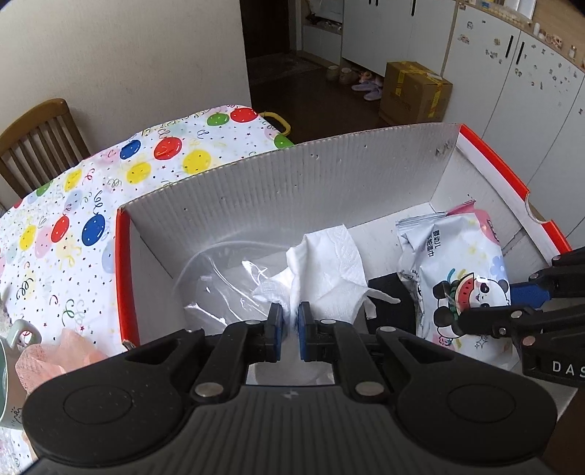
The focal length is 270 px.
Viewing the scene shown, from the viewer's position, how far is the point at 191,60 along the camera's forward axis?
2.690ft

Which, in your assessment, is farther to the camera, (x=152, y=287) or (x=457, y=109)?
(x=457, y=109)

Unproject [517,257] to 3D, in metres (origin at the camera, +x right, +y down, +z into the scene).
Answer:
(0.183, 0.012, 0.164)

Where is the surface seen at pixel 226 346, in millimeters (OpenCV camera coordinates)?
(-20, 32, 79)

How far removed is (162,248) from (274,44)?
2.855m

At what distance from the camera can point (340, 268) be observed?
0.559ft

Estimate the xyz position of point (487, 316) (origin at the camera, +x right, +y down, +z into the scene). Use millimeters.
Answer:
(113, 42, 123)

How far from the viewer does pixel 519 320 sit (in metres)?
0.099

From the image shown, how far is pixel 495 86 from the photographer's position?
37.96 inches

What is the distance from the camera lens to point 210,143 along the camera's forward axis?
331 millimetres

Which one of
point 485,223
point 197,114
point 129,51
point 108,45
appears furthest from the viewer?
point 129,51

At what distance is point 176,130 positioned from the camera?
35.3 cm

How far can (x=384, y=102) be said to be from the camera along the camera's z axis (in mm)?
1491

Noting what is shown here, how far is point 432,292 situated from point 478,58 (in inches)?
62.80

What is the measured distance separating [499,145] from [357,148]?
5.128 ft

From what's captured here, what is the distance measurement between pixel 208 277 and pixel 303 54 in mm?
2796

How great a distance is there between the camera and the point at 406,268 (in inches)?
6.48

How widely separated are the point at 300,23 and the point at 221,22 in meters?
1.846

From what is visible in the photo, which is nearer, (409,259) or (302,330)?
(302,330)

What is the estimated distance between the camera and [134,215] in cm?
14.7

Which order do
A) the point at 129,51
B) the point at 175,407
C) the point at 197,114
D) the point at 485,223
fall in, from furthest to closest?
1. the point at 129,51
2. the point at 197,114
3. the point at 485,223
4. the point at 175,407

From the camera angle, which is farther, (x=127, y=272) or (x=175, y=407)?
(x=127, y=272)

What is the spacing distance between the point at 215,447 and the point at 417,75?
66.48 inches
